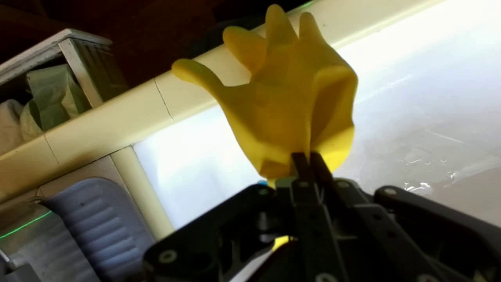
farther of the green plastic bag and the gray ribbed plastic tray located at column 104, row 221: green plastic bag
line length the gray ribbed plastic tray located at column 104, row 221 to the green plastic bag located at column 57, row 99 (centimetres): 25.8
